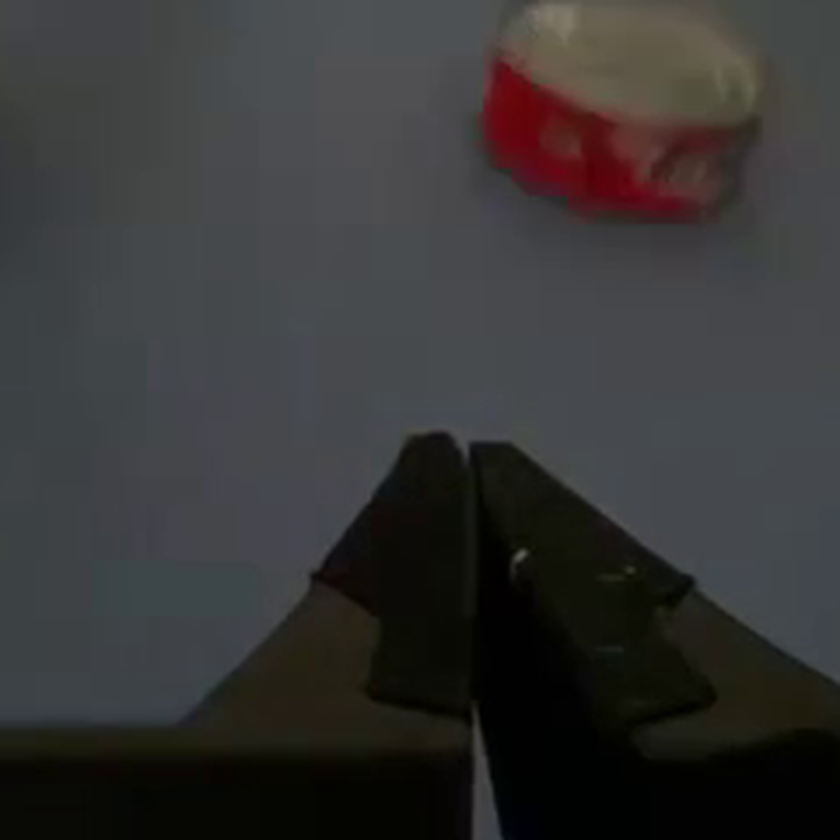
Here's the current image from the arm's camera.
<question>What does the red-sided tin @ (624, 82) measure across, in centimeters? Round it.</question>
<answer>7 cm</answer>
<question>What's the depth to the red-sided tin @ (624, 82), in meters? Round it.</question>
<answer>0.32 m</answer>
